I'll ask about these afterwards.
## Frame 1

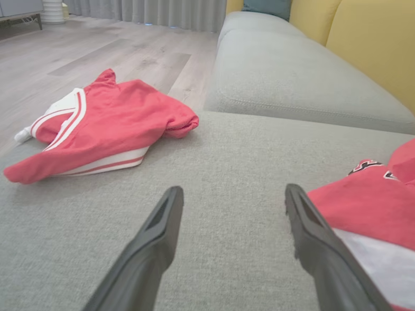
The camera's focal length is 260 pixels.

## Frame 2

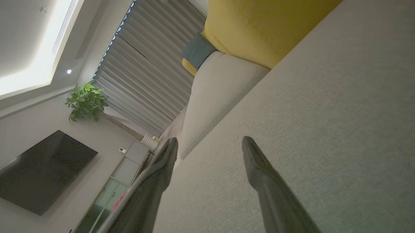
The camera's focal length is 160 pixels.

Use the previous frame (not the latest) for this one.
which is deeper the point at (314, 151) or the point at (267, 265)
The point at (314, 151)
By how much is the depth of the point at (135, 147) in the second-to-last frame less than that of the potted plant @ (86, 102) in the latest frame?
2.802 m
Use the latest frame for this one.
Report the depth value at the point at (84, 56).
3.417 m
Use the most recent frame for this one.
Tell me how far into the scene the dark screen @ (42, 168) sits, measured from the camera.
2.053 m
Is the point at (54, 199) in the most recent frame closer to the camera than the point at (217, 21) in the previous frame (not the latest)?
Yes
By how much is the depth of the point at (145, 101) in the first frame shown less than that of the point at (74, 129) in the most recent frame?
2.533 m
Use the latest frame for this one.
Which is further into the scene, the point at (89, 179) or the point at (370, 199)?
The point at (89, 179)
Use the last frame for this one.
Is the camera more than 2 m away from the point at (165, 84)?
Yes
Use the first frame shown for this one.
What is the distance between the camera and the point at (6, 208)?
0.243 m
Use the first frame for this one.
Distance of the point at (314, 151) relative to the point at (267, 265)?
0.196 m
